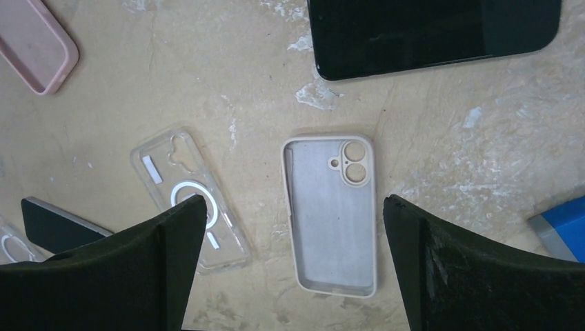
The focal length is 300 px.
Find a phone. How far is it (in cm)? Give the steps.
Pixel: (377, 36)
Opposite edges: (312, 39), (551, 39)
Apparent size = 551 - 312 = 239 px
True size ~ 14.6 cm
Distance from the camera = focal length * true size / apparent size = 300 * 14.6 / 239 = 18.3 cm
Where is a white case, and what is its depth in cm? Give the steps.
Pixel: (330, 201)
Opposite edges: (289, 218), (374, 215)
Apparent size = sqrt((374 - 289)**2 + (218 - 215)**2) = 85 px
True size ~ 7.5 cm
Distance from the camera = focal length * true size / apparent size = 300 * 7.5 / 85 = 26.5 cm
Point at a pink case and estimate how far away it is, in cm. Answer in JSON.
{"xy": [39, 52], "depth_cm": 29.2}
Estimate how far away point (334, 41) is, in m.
0.21
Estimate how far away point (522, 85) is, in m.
0.19
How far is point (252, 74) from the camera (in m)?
0.24
